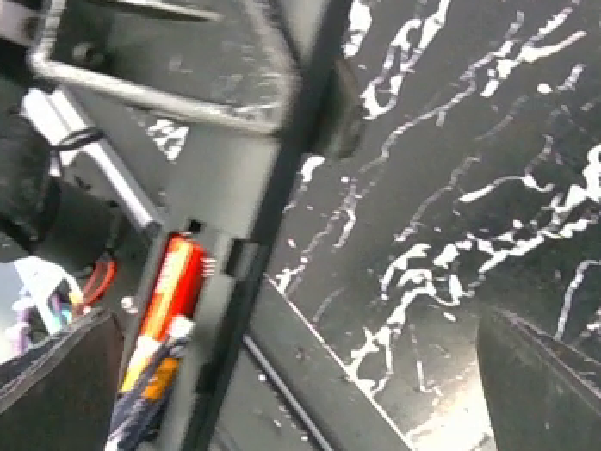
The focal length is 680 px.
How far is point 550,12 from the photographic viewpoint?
402 millimetres

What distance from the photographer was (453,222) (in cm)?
38.6

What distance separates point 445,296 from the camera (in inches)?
14.63

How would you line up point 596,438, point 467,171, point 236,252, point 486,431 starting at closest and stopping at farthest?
point 596,438 → point 236,252 → point 486,431 → point 467,171

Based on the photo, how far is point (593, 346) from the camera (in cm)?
32.0

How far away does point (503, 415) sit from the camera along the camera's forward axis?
0.128m

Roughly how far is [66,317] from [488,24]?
0.390 metres

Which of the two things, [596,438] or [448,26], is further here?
[448,26]

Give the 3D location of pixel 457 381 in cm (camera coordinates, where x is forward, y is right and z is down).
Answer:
(35.0, 8.2, 8.2)

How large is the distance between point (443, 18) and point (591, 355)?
0.240m

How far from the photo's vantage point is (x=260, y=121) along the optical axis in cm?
13.8

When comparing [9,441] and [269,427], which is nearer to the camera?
[9,441]

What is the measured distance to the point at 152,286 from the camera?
6.70 inches

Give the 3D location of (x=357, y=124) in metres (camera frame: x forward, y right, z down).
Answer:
(0.149, 0.013, -0.022)

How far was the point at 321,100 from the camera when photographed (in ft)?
0.498

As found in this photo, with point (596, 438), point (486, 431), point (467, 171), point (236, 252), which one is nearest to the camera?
point (596, 438)

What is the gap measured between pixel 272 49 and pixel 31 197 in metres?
0.352

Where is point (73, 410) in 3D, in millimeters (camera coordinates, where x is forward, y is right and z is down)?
(117, -40, 32)

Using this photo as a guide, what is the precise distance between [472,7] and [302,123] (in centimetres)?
33.1

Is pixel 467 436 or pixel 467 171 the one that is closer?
pixel 467 436

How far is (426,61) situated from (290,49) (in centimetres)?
31.5

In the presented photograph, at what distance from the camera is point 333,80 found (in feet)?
0.496

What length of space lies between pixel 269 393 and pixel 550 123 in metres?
0.229
